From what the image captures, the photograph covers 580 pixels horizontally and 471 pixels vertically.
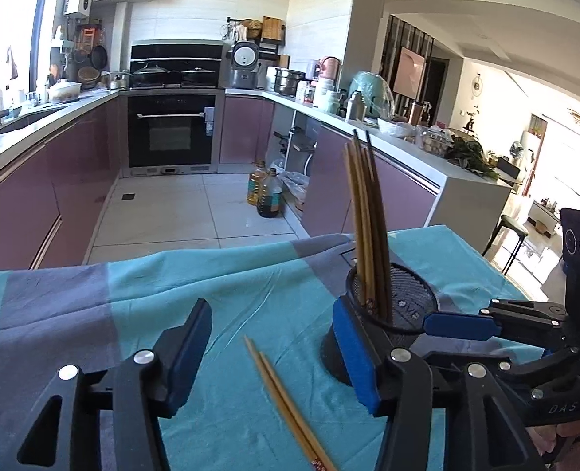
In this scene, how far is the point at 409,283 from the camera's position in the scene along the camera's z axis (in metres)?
0.239

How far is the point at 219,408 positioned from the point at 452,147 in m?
1.165

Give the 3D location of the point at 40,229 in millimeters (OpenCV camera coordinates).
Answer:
(-848, -20, 640)

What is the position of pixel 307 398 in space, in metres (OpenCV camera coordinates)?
(0.019, 0.149, 0.218)

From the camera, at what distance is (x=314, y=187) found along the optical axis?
4.987 ft

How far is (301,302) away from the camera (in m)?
0.318

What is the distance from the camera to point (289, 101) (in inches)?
65.61

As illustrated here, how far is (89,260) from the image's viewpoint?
1.215 meters

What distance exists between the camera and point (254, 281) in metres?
0.324

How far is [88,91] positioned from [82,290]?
2337 mm

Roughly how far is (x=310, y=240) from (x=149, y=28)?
111.13 inches

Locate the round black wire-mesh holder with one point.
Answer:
(391, 315)

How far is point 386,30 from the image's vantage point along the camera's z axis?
2633mm

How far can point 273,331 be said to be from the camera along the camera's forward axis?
0.277 m

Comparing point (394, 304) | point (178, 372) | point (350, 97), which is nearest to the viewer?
point (178, 372)

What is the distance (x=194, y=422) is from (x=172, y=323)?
0.357 feet

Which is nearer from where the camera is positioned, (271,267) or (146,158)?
(271,267)

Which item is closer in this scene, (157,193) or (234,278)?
(234,278)
